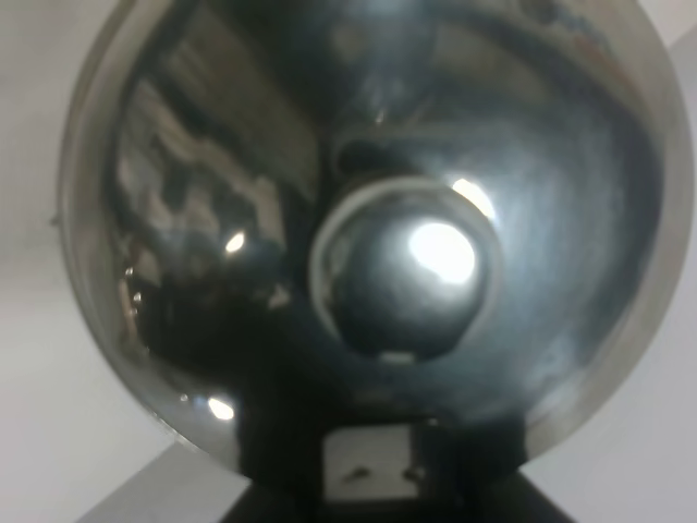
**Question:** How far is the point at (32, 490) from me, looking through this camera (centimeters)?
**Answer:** 35.9

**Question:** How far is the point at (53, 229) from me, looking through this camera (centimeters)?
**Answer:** 22.3

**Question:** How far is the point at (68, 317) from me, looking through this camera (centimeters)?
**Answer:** 26.3

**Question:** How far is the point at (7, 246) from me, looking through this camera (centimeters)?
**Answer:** 21.8

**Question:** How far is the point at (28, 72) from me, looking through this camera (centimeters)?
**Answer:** 17.8

